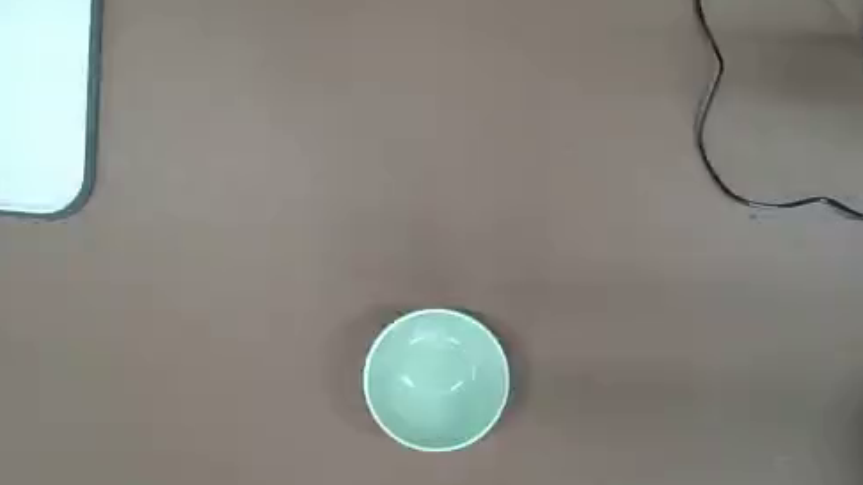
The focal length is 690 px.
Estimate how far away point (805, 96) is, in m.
0.59
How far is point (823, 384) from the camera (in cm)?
61.8
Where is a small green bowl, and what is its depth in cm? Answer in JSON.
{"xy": [437, 377], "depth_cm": 61.7}
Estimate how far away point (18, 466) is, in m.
0.64
